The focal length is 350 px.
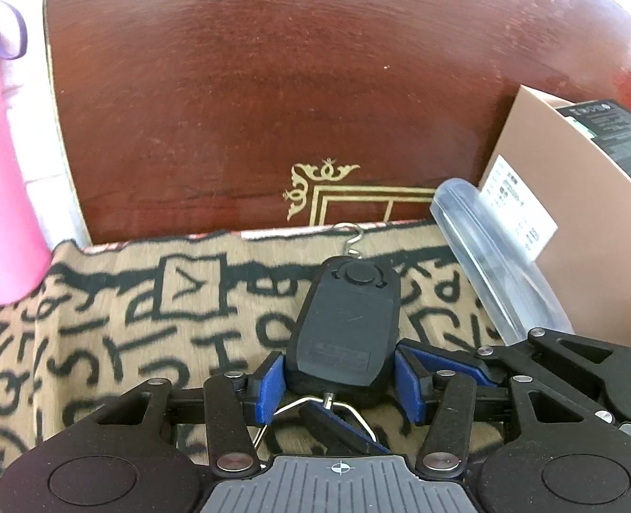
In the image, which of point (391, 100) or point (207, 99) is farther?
point (391, 100)

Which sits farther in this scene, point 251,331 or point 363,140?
point 363,140

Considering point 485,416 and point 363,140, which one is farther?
point 363,140

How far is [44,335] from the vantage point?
0.142 meters

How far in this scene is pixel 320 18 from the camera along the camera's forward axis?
0.167 m

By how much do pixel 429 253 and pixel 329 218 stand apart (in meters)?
0.082

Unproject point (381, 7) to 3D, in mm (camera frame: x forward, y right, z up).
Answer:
(167, 36, 148)

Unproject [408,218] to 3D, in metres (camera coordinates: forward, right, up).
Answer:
(0.286, 0.077, 0.032)

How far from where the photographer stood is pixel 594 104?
191 mm

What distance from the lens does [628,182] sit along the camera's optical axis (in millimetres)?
128

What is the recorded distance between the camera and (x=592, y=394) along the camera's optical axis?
9.3 cm

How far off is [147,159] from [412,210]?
8.15 inches

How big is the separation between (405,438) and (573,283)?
5.57 inches

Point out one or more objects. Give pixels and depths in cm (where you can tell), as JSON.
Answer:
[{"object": "clear plastic tube case", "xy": [497, 263]}, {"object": "black handheld hanging scale", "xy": [345, 333], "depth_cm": 14.4}, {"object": "brown cardboard box", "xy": [605, 239], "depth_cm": 14.8}, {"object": "black carton", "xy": [629, 145]}, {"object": "patterned cloth", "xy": [113, 333], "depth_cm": 16.6}, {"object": "dark red wooden panel", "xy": [277, 98], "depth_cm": 20.0}]

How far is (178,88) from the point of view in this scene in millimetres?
180

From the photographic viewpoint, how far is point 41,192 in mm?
200

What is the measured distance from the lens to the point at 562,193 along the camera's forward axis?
0.180 m

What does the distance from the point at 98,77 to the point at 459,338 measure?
267mm
